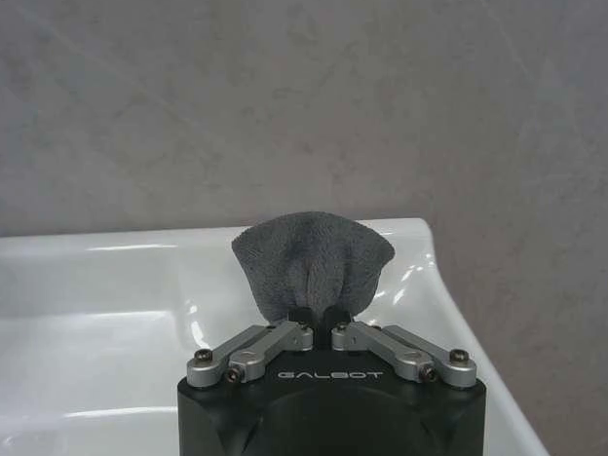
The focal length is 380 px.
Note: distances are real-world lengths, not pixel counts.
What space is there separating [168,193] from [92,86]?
3.66 inches

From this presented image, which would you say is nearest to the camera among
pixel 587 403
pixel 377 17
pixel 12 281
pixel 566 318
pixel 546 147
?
pixel 377 17

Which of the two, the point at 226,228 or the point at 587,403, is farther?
the point at 587,403

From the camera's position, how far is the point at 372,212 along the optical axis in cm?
34.9

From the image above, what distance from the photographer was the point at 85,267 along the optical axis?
30.6cm

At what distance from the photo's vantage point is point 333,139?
30.3 cm

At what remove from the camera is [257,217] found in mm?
333

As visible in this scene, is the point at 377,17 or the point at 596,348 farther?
the point at 596,348

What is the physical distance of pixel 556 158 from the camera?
13.50 inches

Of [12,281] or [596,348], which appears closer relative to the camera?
[12,281]

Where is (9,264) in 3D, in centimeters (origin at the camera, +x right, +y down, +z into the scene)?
(-23.4, 2.9, 29.5)

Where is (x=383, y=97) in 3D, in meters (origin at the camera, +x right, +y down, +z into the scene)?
(0.060, -0.099, 0.290)

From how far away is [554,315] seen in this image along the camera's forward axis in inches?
18.45

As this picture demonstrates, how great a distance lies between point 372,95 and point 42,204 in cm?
27.3

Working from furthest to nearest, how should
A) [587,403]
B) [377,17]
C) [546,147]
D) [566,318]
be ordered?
[587,403], [566,318], [546,147], [377,17]

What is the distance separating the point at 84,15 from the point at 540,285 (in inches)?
19.49

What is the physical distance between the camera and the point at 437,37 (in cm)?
27.0

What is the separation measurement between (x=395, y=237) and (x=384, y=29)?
0.164 metres

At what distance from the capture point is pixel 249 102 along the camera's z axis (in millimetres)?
278

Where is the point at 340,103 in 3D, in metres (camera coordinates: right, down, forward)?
(0.027, -0.094, 0.288)

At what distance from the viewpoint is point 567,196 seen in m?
0.369

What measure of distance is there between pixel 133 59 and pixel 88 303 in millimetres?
204

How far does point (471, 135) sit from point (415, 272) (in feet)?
0.404
